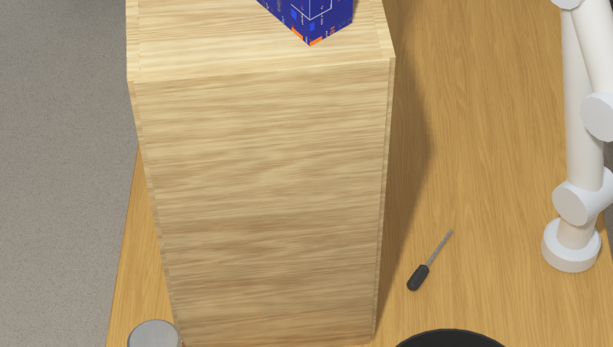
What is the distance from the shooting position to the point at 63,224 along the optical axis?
2365 millimetres

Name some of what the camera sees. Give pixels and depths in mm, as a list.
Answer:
- screwdriver (424, 268): 1486 mm

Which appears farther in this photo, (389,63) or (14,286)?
(14,286)

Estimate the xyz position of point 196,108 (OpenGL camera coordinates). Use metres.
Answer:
(-0.108, 0.063, -1.048)

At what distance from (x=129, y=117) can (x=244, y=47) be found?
5.148ft

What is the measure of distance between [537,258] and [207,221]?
550 mm

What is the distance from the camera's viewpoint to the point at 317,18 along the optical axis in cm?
102.2

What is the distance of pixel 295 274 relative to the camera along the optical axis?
1.285m

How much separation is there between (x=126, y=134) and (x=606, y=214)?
111.3 centimetres

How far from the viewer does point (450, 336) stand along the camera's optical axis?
4.322ft

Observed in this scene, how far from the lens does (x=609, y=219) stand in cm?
236.0

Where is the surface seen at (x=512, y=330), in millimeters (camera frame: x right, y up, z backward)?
(276, -211, -1440)

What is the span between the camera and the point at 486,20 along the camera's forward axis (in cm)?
183.4

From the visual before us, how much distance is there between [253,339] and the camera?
1.386m

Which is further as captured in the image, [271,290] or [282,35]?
[271,290]

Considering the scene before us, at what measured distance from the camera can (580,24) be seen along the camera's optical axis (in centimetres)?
122.6

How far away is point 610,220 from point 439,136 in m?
0.848

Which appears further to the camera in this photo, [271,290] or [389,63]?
[271,290]
